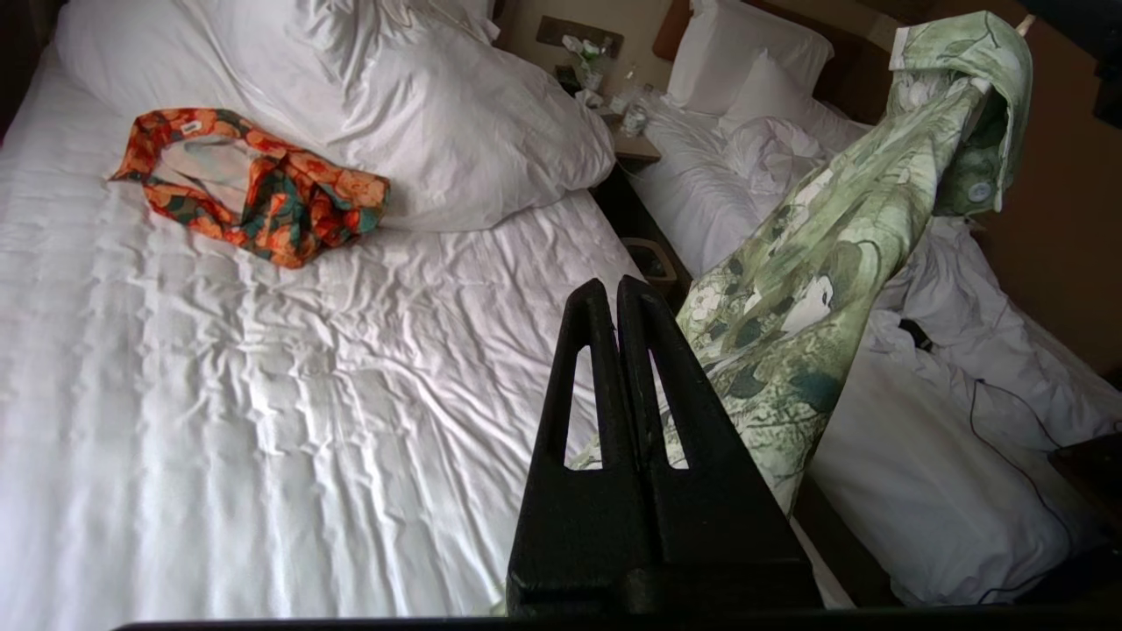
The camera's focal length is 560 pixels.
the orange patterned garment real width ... 21 centimetres
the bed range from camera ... 79 centimetres
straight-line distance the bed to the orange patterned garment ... 37 centimetres
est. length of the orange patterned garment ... 43 centimetres
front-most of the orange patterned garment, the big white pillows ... the orange patterned garment
